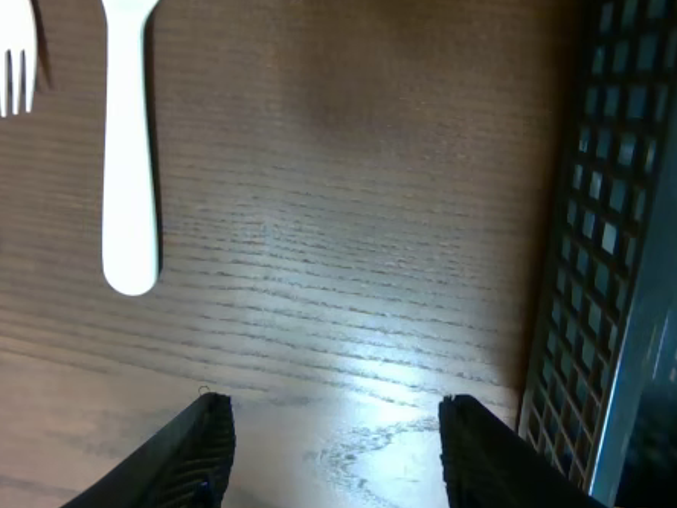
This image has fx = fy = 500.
hand lined up w/ the utensil handle @ (128, 139) to within 3.2 cm?
1. No
2. Yes
-> 1
hand lined up w/ the black container @ (664, 276) to within 5 cm?
1. No
2. Yes
-> 1
The fork @ (3, 38) is to the right of the end effector, true?
1. Yes
2. No
-> 2
In the gripper frame, how far must I translate up or down so I'm aligned with the fork @ (3, 38)?
1. up by 6.1 cm
2. down by 6.1 cm
-> 1
